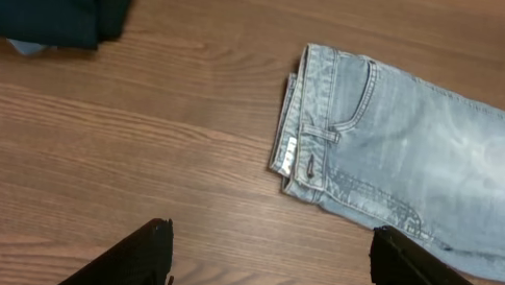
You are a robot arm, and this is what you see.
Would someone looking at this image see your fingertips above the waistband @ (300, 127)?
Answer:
No.
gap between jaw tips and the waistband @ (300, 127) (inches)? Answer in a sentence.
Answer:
The gap between the jaw tips and the waistband @ (300, 127) is about 13.4 in.
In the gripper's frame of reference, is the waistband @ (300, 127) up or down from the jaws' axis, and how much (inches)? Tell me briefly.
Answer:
The gripper should go 5.1 in down.
